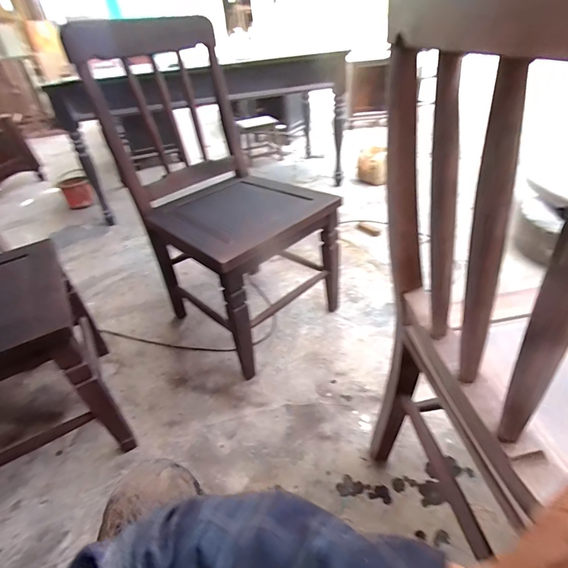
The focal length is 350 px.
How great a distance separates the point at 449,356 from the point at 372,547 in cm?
28.3

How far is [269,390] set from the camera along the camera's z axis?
1.113 meters

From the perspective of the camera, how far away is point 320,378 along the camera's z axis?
1.118 metres

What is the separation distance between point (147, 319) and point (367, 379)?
871 millimetres

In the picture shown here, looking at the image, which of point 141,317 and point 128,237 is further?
point 128,237

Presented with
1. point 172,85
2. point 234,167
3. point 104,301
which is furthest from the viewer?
point 104,301

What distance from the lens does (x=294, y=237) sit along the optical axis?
999 millimetres

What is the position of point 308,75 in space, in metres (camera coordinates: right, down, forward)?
(0.143, -1.212, 2.029)

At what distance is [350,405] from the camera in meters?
1.023

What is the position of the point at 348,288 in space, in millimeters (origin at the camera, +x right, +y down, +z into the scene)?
(274, 20, 1494)

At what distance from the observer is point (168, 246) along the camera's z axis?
1.194m

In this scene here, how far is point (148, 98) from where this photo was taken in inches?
42.81

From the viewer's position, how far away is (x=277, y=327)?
132.4cm

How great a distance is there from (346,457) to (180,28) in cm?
129.3

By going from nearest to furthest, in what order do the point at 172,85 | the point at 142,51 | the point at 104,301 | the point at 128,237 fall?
the point at 142,51
the point at 172,85
the point at 104,301
the point at 128,237

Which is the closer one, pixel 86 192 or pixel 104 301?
pixel 104 301

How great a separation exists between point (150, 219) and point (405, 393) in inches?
35.62

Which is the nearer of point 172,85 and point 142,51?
point 142,51

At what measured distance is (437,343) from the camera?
47.6 cm

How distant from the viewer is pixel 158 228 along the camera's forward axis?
114.4 centimetres

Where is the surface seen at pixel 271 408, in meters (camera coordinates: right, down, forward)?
(-0.038, 0.366, 1.031)

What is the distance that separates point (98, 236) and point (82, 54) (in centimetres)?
134.3

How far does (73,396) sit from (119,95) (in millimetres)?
973
